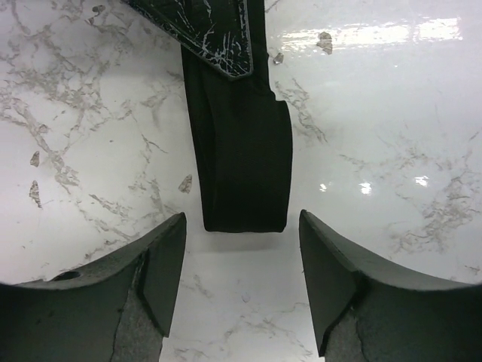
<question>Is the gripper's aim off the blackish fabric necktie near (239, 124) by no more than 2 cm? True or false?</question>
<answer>False.</answer>
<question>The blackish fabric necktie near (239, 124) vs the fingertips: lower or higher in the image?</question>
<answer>Higher.</answer>
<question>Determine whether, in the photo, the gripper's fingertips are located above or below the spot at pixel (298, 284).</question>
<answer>Above.</answer>
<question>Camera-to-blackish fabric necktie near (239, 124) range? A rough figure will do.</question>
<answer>14 cm.</answer>
